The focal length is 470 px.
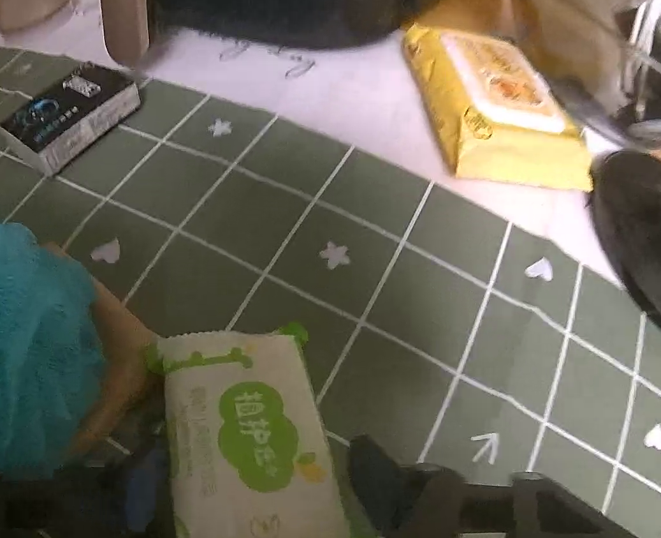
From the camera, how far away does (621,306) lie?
0.23 meters

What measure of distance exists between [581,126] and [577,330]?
0.17m

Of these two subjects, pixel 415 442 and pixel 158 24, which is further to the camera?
pixel 158 24

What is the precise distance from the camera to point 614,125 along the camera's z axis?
0.28m

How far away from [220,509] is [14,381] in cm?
6.0

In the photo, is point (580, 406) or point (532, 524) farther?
point (580, 406)

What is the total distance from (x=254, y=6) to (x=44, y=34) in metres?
0.20

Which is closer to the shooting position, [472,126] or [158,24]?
[472,126]

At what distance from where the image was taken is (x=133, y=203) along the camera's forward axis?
0.23m

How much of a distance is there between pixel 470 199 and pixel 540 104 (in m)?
0.08

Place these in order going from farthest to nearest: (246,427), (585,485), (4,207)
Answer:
(4,207) → (585,485) → (246,427)

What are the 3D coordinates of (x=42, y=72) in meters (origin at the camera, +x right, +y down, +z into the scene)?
(-0.208, -0.157, 0.292)

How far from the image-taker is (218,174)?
24.5cm

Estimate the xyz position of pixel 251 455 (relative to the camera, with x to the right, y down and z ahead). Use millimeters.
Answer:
(-20, 49, 117)

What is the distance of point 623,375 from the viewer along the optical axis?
0.689ft

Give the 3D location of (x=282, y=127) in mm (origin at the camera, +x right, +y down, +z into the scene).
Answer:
(-26, -82, 269)

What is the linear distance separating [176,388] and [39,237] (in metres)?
0.14

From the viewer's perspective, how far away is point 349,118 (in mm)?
280

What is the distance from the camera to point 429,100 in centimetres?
28.2

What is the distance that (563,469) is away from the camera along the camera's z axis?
0.18 metres

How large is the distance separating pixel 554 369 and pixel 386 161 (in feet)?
0.46

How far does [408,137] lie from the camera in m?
0.28

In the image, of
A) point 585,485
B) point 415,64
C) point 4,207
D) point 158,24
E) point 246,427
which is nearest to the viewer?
point 246,427
